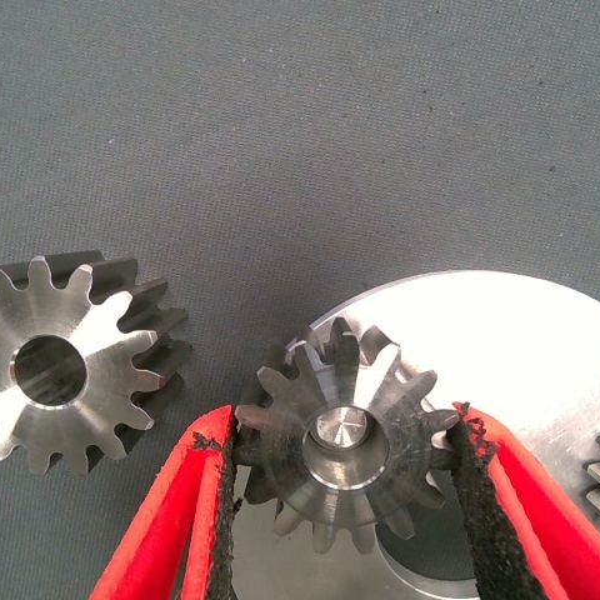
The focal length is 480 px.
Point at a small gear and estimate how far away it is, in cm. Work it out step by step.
Location: (84, 306)
Edges: (61, 255), (67, 460)
Span in the image = √((67 − 61)² + (460 − 255)²) = 205 px
Actual span ≈ 4.6 cm
Distance = focal length × actual span ÷ span in the image = 480 × 4.6 ÷ 205 = 10.8 cm
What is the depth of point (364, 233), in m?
0.13
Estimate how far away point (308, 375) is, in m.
0.09
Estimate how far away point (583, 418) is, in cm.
12.6
